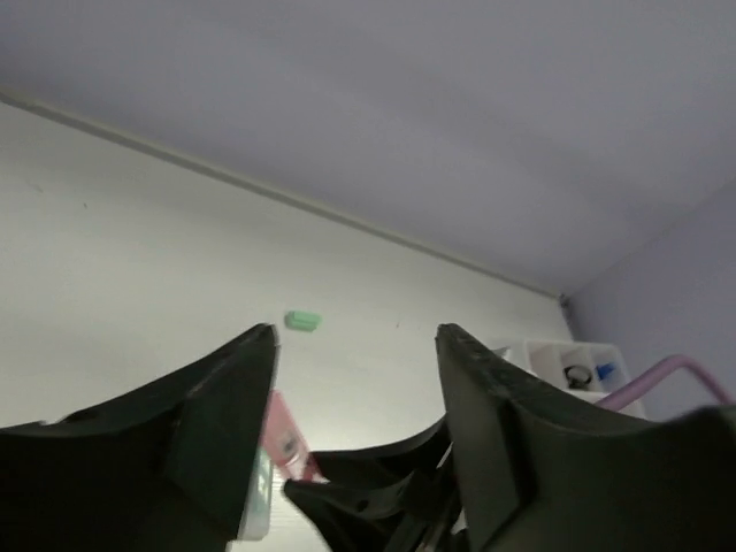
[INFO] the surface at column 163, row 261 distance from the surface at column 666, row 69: 76 centimeters
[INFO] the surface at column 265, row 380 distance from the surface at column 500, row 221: 80 centimeters
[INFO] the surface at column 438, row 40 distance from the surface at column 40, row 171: 54 centimeters
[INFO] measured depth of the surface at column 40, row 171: 56 centimeters
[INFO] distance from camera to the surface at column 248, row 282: 62 centimeters
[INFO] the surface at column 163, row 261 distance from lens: 57 centimeters
